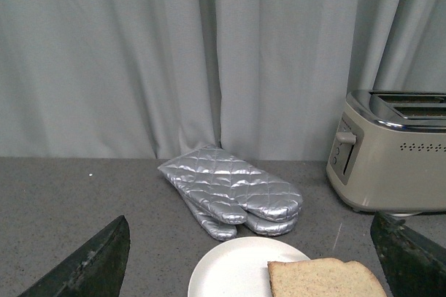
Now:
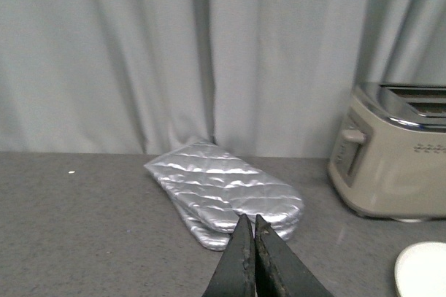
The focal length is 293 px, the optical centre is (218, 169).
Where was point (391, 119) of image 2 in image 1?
[379, 121]
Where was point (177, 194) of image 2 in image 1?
[188, 192]
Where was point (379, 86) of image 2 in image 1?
[369, 93]
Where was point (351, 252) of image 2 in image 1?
[347, 242]
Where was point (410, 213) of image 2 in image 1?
[401, 208]
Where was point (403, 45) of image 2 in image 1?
[391, 56]
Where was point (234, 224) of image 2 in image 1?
[241, 216]
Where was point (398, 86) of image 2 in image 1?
[385, 93]
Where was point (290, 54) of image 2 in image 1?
[289, 65]
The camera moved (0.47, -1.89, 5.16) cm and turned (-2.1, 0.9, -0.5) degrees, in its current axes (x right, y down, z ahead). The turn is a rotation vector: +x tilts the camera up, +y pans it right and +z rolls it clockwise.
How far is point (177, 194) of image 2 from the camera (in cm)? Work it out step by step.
Match in image 1: (188, 192)
Lens distortion: small
Without the rotation = (188, 192) rotated by (2.1, -0.9, 0.5) degrees = (183, 181)
Parallax in y = 181 - 194 = -13 px
Pixels from centre = 181 - 169 = 12 px
Depth = (focal length · move down - pixels from centre · move ahead) / parallax = (293 · (-1.89) - 12 · 5.16) / (-13) = (-553.77 - 61.92) / (-13) = -615.69 / (-13) = 47.4 cm
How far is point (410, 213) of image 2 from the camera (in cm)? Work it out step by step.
Match in image 1: (401, 208)
Lens distortion: small
Without the rotation = (401, 208) rotated by (2.1, -0.9, 0.5) degrees = (394, 198)
Parallax in x = 394 - 410 = -16 px
Pixels from centre = 394 - 218 = 176 px
Depth = (focal length · move right - pixels from centre · move ahead) / parallax = (293 · 0.47 - 176 · 5.16) / (-16) = (137.71 - 908.16) / (-16) = -770.45 / (-16) = 48.2 cm
